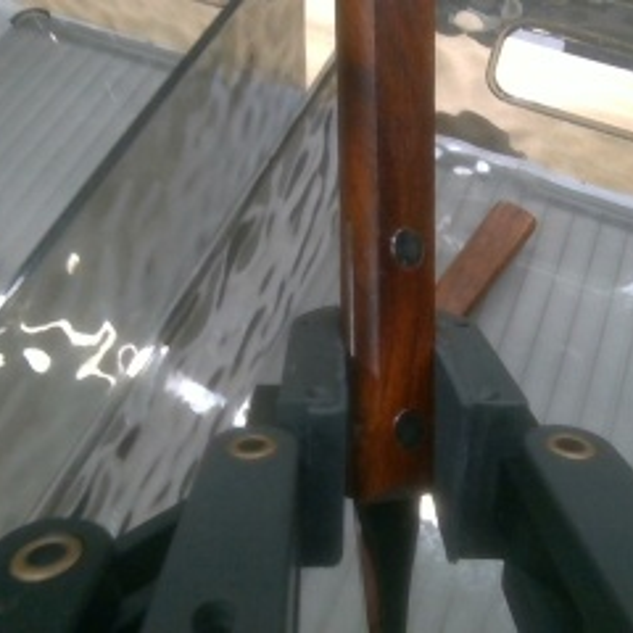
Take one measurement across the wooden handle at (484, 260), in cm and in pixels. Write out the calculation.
Actual span ≈ 1.5 cm
Endpoints: (464, 245), (500, 272)
Span in the image = sqrt((500 - 464)^2 + (272 - 245)^2) = 45 px
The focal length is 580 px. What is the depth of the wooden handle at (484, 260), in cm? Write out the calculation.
Depth = focal length * actual span / span in the image = 580 * 1.5 / 45 = 19.3 cm
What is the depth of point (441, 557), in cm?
16.5
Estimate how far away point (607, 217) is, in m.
0.218
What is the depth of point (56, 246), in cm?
12.5
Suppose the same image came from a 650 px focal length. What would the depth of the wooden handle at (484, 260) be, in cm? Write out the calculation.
Depth = focal length * actual span / span in the image = 650 * 1.5 / 45 = 21.7 cm
